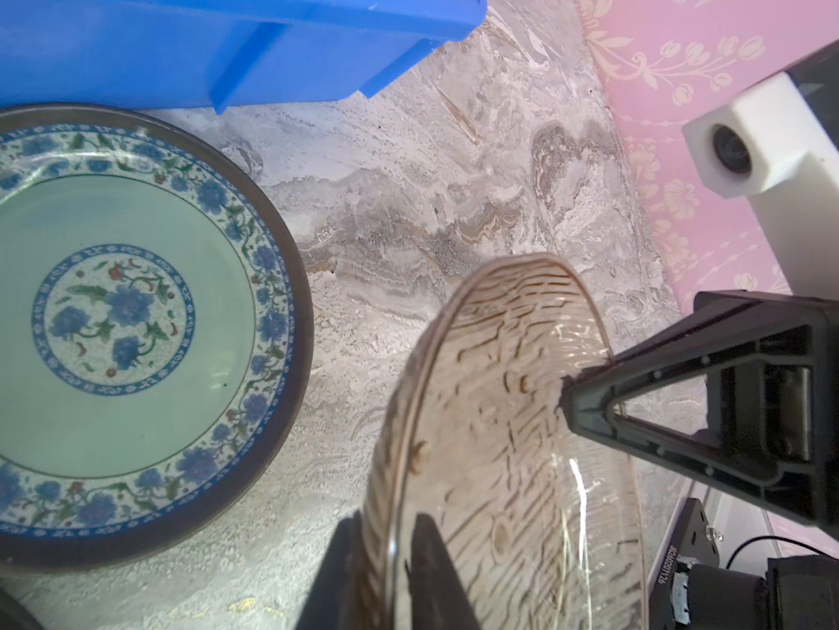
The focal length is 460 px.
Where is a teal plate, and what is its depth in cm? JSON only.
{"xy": [53, 327], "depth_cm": 16.1}
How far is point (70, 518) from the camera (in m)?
0.149
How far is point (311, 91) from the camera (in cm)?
24.0
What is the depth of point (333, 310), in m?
0.243
